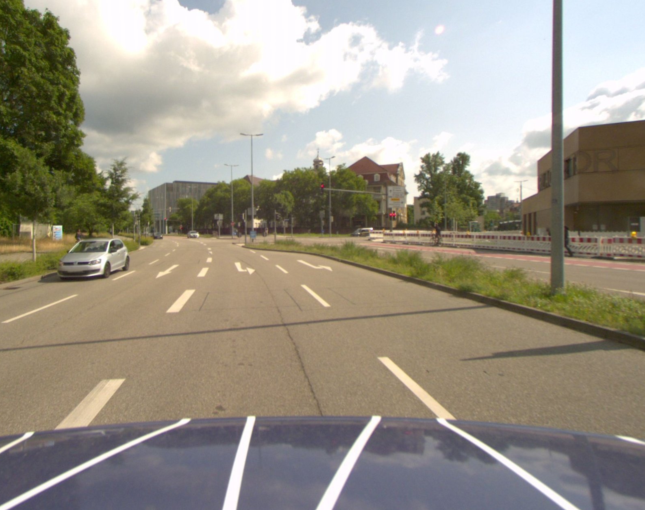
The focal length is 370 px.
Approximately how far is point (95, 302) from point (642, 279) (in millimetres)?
16010

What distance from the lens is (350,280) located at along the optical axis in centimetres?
1217

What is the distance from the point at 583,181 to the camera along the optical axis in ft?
85.7

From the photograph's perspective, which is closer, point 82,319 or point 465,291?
point 82,319

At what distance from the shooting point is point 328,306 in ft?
26.8

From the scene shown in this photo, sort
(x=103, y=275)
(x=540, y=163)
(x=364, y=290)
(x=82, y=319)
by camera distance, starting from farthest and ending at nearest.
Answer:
1. (x=540, y=163)
2. (x=103, y=275)
3. (x=364, y=290)
4. (x=82, y=319)

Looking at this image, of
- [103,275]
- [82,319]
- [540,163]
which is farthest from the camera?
[540,163]

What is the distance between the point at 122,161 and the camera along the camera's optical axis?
935 inches

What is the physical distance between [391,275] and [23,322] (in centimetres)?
993

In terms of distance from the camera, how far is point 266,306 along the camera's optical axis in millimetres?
8161

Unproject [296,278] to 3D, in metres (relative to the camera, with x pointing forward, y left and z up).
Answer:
(12.73, 1.04, -0.79)

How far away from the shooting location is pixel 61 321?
664cm

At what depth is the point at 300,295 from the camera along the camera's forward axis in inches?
378

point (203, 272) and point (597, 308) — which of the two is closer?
point (597, 308)

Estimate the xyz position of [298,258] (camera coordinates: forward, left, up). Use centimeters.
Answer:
(2048, 158, -16)

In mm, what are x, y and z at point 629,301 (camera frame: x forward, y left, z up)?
(9912, -6649, -987)

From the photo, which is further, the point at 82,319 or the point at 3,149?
the point at 3,149

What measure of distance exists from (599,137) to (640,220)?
5.47 metres

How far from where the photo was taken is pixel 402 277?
11.8 metres

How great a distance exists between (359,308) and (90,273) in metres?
9.17

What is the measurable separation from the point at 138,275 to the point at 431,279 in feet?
34.6

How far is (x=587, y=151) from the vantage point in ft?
85.1

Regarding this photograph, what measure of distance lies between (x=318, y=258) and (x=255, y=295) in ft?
35.6
